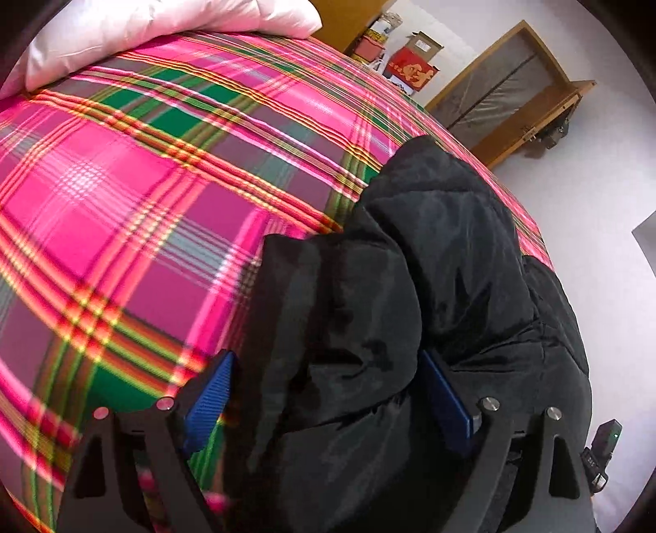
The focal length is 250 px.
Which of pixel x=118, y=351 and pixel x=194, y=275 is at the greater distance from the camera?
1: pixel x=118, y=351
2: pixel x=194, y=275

2

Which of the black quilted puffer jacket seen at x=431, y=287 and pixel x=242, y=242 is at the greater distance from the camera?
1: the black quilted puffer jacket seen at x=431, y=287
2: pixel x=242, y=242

2

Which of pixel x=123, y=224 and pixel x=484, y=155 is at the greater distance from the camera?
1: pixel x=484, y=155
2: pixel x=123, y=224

1

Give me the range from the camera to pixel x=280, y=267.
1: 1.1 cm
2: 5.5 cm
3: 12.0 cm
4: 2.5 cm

3

